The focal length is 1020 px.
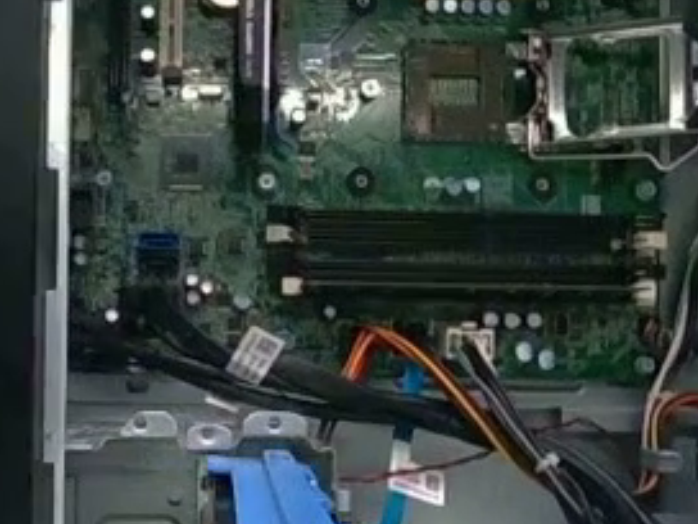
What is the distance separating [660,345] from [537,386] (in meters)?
0.052

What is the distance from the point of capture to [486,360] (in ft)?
1.290

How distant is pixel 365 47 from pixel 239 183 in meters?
0.077

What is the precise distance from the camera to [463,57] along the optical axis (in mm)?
439

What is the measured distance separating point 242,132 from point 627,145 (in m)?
0.163

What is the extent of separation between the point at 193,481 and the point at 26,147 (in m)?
0.206

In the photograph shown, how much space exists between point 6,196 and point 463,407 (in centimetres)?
18.7

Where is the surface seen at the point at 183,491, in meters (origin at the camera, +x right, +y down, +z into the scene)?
(-0.070, 0.097, 0.419)

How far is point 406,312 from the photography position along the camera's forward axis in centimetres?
41.4

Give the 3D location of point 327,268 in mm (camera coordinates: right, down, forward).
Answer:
(-9, 3, 406)

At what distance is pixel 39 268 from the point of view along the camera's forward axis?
0.841ft

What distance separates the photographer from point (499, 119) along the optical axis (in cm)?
43.7

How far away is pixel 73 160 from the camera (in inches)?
16.17

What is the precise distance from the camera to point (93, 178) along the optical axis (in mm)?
411

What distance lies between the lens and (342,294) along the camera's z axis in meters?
0.409

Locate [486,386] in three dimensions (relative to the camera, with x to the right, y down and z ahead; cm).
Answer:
(5.0, 4.6, 38.1)

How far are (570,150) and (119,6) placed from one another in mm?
195

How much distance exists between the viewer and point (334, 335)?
41.6 cm
